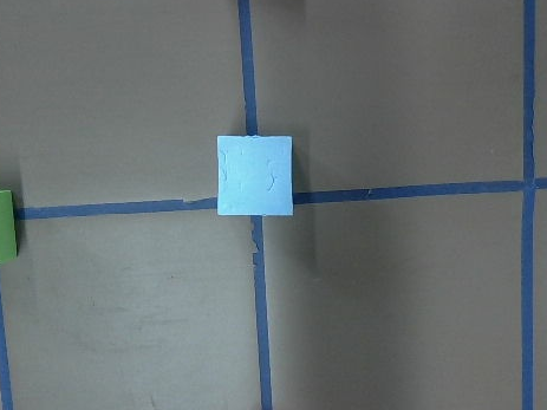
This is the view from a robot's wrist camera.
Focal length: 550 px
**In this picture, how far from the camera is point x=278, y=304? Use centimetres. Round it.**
It's roughly 49 centimetres from the lens.

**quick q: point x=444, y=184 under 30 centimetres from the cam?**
No.

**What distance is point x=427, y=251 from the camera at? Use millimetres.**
Approximately 487 millimetres.

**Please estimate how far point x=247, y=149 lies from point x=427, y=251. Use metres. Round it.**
About 0.19 metres, straight-line.

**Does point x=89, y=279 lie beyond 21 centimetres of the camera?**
Yes.

